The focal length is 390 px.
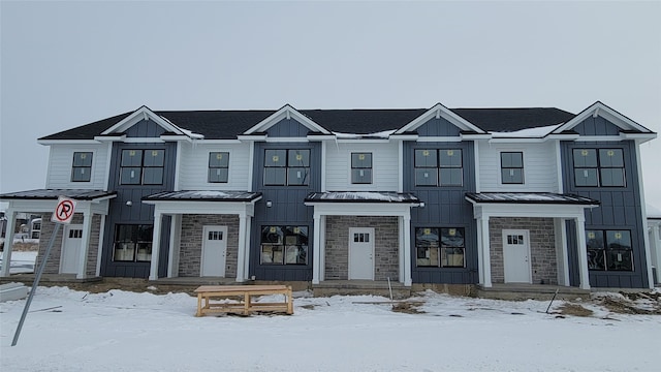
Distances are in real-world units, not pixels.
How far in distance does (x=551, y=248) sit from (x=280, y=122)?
11.4 metres

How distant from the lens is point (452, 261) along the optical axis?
564 inches

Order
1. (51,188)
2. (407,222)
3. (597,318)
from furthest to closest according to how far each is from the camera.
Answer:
(51,188) > (407,222) > (597,318)

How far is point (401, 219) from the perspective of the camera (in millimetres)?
14469

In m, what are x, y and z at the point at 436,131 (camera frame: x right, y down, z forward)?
(4.11, -2.10, 15.17)

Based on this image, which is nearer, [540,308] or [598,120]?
[540,308]

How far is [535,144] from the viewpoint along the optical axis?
1509 centimetres

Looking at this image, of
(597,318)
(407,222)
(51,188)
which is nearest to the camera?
(597,318)

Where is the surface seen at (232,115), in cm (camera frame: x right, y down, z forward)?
(-485, -352, 1944)

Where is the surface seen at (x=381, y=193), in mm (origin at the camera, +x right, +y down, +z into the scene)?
(1926, 292, 14734)

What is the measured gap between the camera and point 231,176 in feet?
51.7

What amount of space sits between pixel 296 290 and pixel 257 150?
5.63 m

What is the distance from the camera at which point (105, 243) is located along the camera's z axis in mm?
15250

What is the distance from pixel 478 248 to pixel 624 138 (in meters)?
6.74

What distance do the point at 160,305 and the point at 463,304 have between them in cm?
905

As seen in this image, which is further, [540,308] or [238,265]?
[238,265]

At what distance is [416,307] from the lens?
1136 cm

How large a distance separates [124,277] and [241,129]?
7450 mm

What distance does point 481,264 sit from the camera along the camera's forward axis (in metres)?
13.8

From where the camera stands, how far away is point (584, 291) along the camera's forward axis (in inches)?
496

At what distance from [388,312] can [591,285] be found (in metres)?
8.19

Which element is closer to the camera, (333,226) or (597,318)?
(597,318)

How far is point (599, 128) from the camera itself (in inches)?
576
